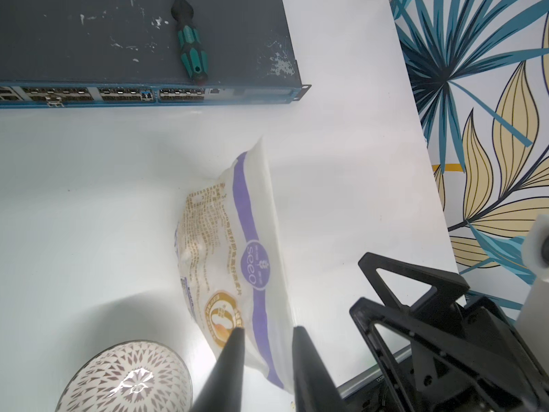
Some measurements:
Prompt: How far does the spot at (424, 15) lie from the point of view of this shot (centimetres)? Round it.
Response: 53 cm.

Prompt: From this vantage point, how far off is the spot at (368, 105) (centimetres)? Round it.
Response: 48 cm.

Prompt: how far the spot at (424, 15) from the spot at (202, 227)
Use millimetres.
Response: 674 mm.

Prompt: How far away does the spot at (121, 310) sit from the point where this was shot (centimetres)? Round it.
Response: 27 cm.

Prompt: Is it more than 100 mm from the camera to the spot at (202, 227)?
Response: Yes.

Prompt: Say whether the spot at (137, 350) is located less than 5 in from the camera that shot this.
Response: No.

